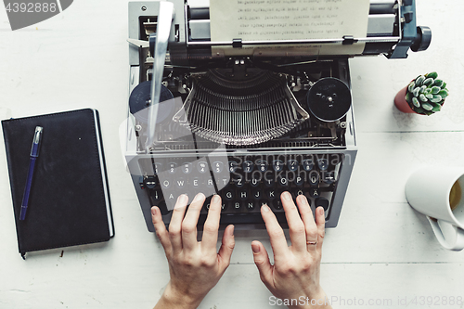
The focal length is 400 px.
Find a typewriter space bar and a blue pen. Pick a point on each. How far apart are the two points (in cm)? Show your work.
Typewriter space bar: at (243, 218), depth ≈ 56.1 cm
Blue pen: at (31, 170), depth ≈ 58.0 cm
Gap across the image ≈ 31.2 cm
Depth gap = 58.0 − 56.1 = 1.9 cm
Straight-line distance = √(gap across the image² + depth gap²) = √(31.2² + 1.9²) = 31.3 cm
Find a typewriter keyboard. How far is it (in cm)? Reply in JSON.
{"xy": [241, 181], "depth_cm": 52.7}
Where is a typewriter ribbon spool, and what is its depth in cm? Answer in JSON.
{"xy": [328, 99], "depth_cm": 48.1}
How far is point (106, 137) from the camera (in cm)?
60.0
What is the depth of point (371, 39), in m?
0.450
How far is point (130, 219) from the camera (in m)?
0.598
